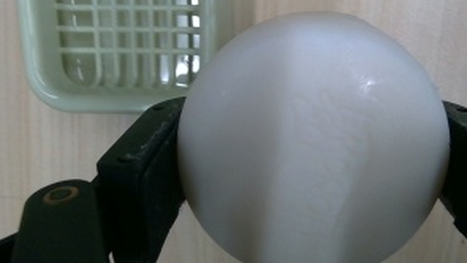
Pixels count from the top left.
### Cropping away the half of the image with the white ball, which half would be kept, left or right? Answer in JSON.
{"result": "left"}

### For someone standing behind the camera and looking the same way, is the white ball to their right or left? Answer in JSON.
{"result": "right"}

